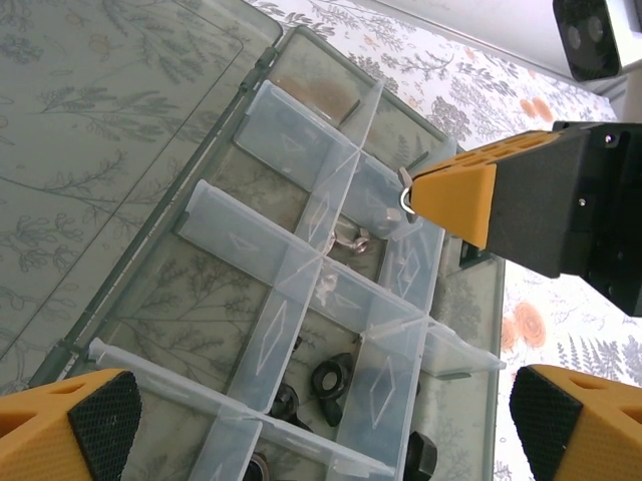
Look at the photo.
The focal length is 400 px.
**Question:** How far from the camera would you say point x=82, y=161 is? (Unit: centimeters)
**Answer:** Point x=82, y=161 sits 20.0 centimeters from the camera.

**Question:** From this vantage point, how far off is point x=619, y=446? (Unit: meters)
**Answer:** In camera coordinates, point x=619, y=446 has a depth of 0.062 meters.

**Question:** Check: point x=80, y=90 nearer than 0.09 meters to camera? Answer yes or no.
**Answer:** no

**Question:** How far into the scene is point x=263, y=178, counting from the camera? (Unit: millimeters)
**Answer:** In camera coordinates, point x=263, y=178 has a depth of 252 millimeters.

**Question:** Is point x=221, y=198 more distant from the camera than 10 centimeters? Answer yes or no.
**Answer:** yes

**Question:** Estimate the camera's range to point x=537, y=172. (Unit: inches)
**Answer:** Relative to the camera, point x=537, y=172 sits at a depth of 6.1 inches.

